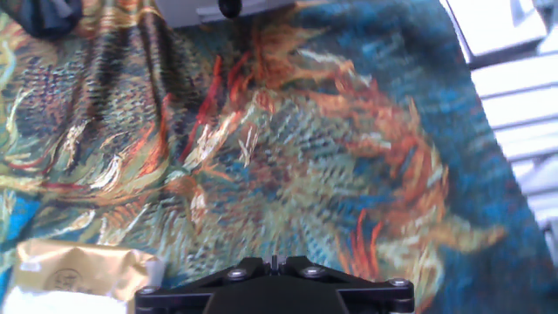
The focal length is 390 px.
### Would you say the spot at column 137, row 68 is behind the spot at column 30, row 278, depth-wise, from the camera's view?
Yes.

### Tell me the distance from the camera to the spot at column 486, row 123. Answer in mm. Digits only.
461

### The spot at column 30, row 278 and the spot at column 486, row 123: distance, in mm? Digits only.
505

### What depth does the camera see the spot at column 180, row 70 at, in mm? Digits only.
478

